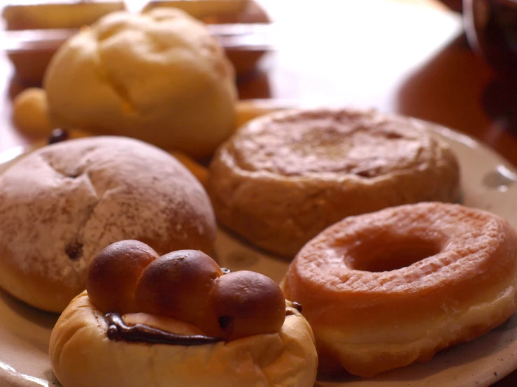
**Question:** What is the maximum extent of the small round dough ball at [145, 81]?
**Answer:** roughly 8.8 cm

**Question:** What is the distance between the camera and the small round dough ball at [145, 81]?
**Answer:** roughly 43.7 cm

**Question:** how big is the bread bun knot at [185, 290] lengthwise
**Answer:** roughly 6.3 cm

